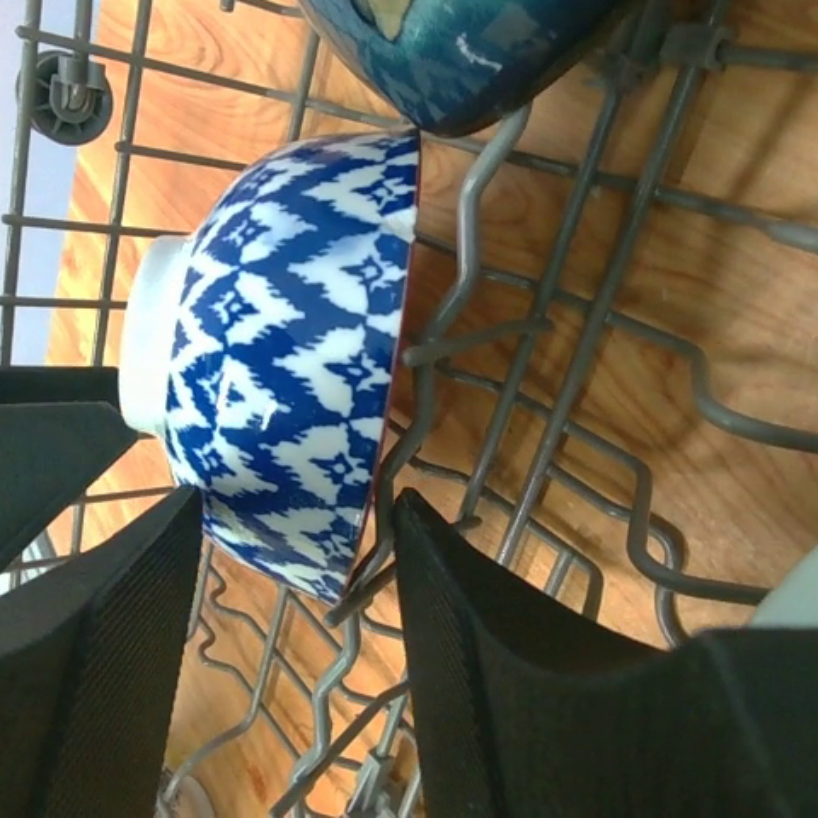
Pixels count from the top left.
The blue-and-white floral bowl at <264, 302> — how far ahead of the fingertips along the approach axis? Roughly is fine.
2 centimetres
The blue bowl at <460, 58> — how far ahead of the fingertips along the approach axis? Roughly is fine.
3 centimetres
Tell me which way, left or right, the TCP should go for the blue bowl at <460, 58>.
Right
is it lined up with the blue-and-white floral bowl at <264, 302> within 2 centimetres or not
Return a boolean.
False
